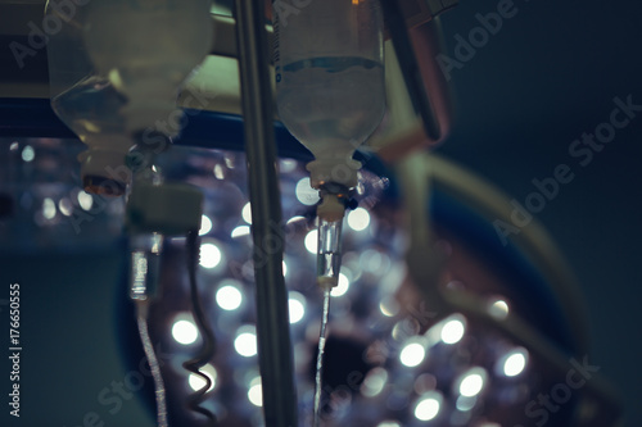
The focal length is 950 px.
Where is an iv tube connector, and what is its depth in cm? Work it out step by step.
Pixel: (330, 234)
Endpoints: (326, 289), (334, 185)
Span in the image = sqrt((334 - 326)^2 + (289 - 185)^2) = 104 px
Actual span: about 8.0 cm
Distance from the camera = focal length * actual span / span in the image = 950 * 8.0 / 104 = 73.1 cm
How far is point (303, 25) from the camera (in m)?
0.829
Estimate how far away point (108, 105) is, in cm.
79.0
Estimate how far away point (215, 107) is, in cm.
75.1
